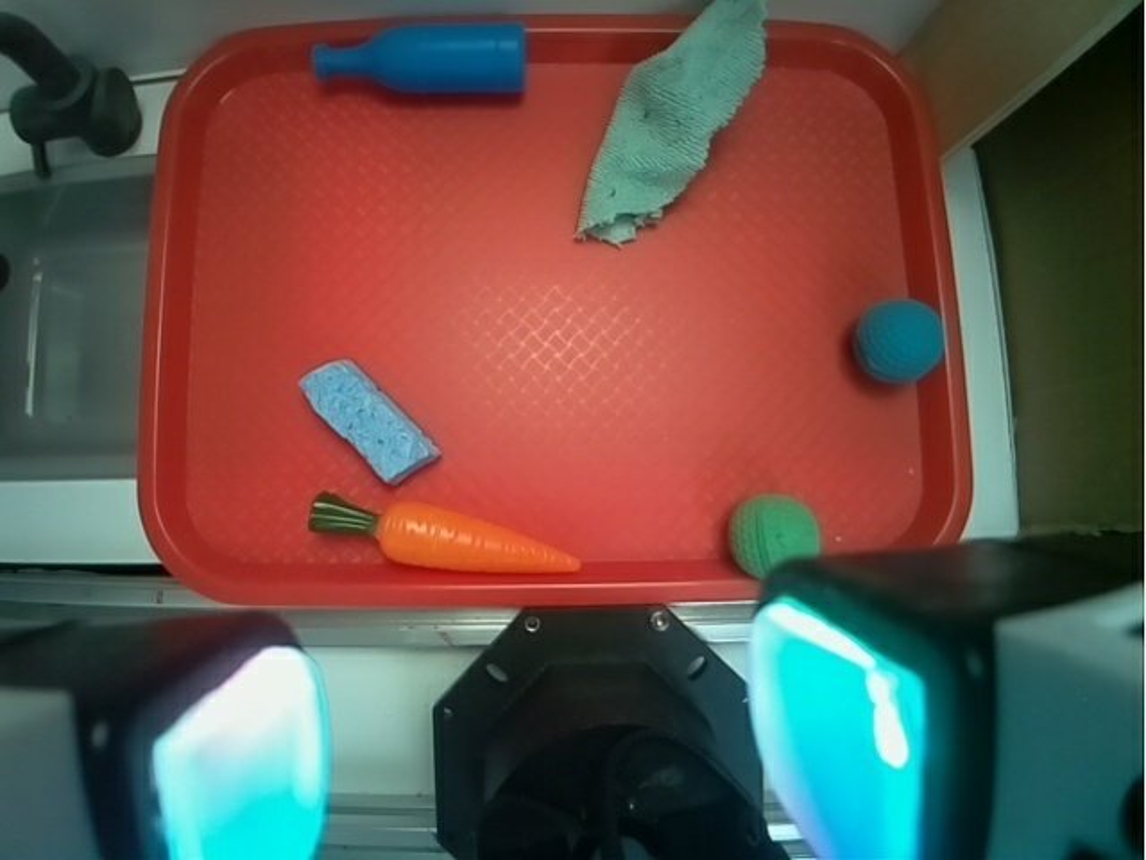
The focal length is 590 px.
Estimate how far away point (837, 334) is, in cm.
32.1
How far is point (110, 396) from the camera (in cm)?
32.1
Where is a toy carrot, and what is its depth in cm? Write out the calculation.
Pixel: (446, 534)
Edges: (308, 519), (574, 557)
Span in the image = sqrt((574 - 308)^2 + (557 - 519)^2) = 269 px
True span ≈ 13.5 cm
Depth = focal length * true span / span in the image = 590 * 13.5 / 269 = 29.6 cm
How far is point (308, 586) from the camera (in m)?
0.287
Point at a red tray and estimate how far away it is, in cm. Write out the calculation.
Pixel: (536, 267)
Edges: (146, 323), (957, 299)
Span in the image = sqrt((957 - 146)^2 + (323 - 299)^2) = 811 px
True span ≈ 43.3 cm
Depth = focal length * true span / span in the image = 590 * 43.3 / 811 = 31.5 cm
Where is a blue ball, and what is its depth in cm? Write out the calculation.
Pixel: (896, 339)
Edges: (898, 300), (898, 384)
Span in the image = 384 - 300 = 84 px
True span ≈ 4.3 cm
Depth = focal length * true span / span in the image = 590 * 4.3 / 84 = 30.2 cm
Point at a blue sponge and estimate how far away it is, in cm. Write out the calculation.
Pixel: (367, 421)
Edges: (318, 369), (416, 469)
Span in the image = sqrt((416 - 318)^2 + (469 - 369)^2) = 140 px
True span ≈ 7.3 cm
Depth = focal length * true span / span in the image = 590 * 7.3 / 140 = 30.8 cm
